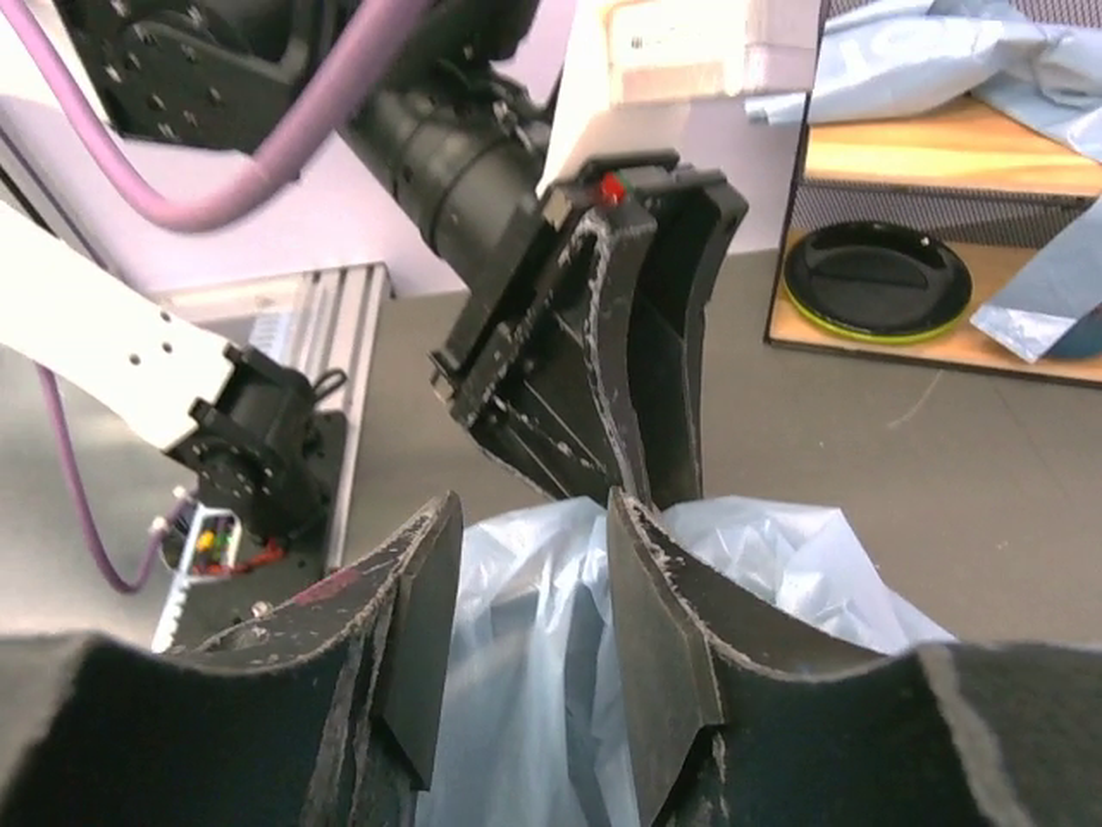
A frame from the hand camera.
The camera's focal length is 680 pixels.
The estimated width of the black plate at column 866, row 279 is 14.5 cm.
Checking the black plate at column 866, row 279 against the trash bag at column 534, row 731, the one with less depth is the trash bag.
